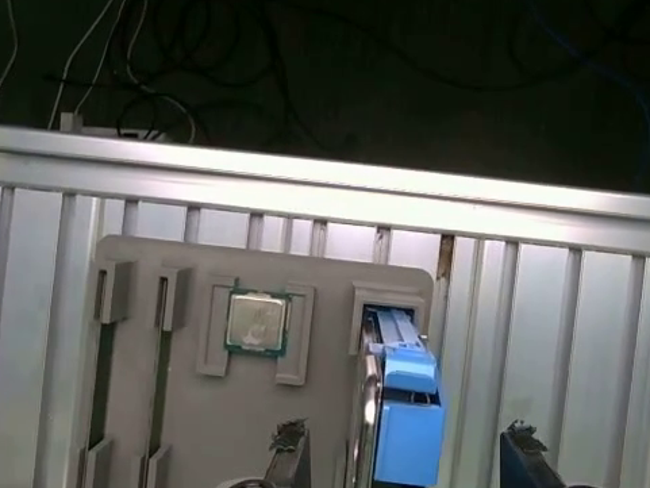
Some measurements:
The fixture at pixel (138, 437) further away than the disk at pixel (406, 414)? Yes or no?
yes

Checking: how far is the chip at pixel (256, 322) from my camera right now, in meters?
approx. 0.316 meters

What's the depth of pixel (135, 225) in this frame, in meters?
approx. 0.340 meters

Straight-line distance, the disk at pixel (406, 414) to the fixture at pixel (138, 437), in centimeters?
approx. 22.1 centimeters

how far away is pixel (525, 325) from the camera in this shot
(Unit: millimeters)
approx. 327 millimeters

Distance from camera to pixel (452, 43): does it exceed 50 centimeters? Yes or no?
yes

